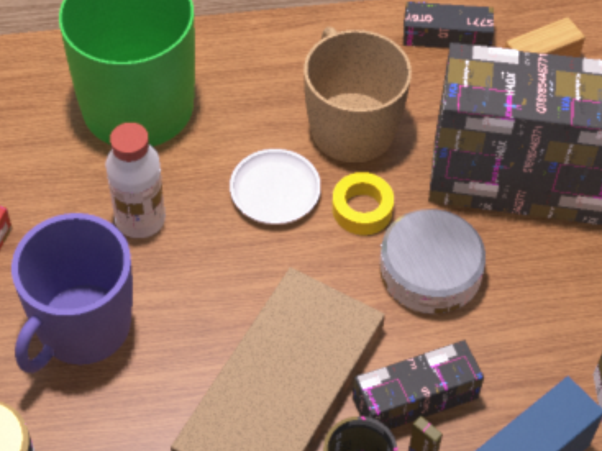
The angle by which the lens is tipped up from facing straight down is 33 degrees.
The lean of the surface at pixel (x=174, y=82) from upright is 2 degrees.
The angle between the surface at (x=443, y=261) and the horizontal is 0 degrees.
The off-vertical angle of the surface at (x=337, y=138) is 6 degrees.
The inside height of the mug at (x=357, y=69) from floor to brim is 8 cm.
